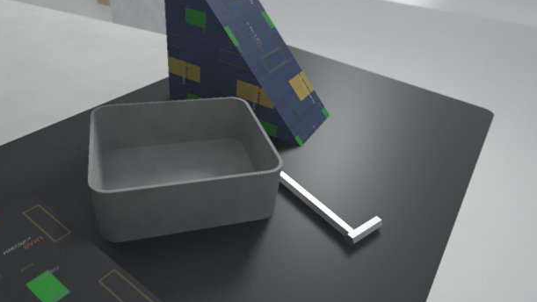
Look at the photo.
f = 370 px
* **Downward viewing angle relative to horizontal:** 35°
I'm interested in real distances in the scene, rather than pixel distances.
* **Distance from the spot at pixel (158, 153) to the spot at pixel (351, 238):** 160 mm
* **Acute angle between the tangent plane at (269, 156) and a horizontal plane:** 90°
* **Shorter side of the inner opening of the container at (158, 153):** 95 mm
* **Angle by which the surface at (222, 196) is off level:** 90°
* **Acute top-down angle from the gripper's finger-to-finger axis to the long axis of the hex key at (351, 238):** 54°
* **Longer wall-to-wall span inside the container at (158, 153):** 112 mm
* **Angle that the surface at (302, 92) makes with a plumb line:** 46°
